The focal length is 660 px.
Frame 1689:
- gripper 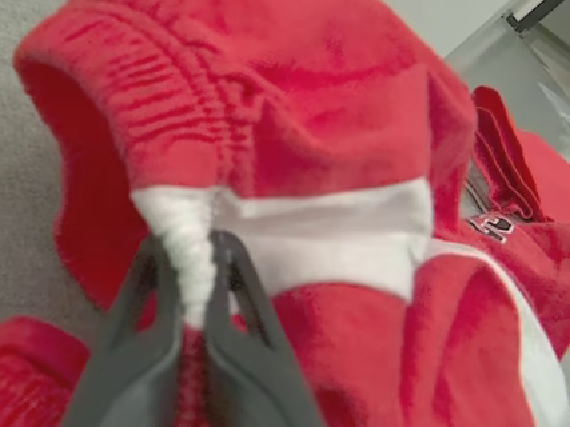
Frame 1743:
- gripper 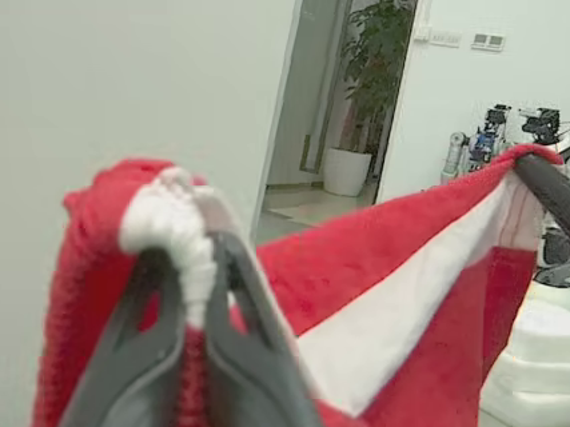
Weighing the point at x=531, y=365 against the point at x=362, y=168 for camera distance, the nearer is the point at x=531, y=365.
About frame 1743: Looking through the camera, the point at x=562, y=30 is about 372.2 cm away.
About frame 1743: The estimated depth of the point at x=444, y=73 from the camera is 401.0 cm.
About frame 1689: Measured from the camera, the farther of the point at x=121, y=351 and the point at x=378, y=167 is the point at x=378, y=167.
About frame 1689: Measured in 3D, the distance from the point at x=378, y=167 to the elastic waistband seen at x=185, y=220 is 3.5 cm.
